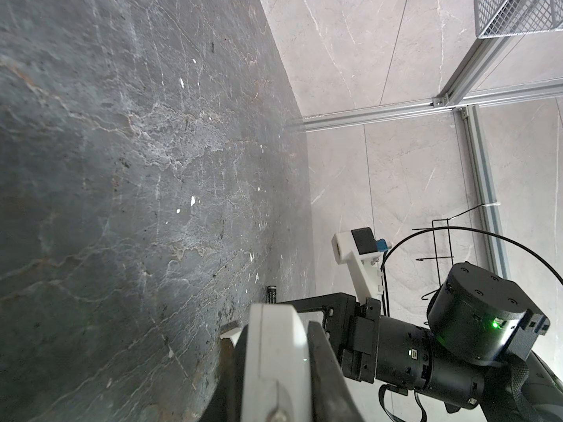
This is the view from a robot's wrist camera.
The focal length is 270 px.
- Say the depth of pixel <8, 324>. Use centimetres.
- 7.6 cm.
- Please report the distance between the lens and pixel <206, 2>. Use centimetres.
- 19.9 cm.
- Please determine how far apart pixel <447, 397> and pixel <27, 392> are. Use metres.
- 0.312 m.
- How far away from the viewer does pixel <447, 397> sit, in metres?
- 0.259 m.
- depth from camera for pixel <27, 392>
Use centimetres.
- 8.0 cm.
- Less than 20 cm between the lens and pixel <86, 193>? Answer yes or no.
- Yes.
